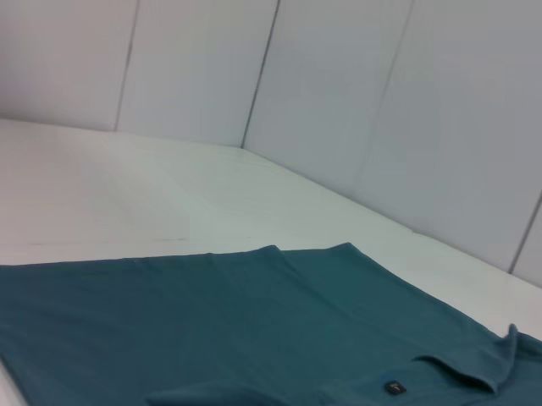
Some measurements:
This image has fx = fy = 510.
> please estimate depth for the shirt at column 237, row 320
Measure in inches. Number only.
19.0
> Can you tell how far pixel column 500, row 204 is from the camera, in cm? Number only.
95.0
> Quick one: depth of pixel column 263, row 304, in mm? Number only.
532
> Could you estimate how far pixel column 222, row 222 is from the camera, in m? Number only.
0.766
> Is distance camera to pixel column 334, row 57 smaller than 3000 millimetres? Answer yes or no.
Yes
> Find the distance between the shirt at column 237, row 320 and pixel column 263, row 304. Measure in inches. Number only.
2.2
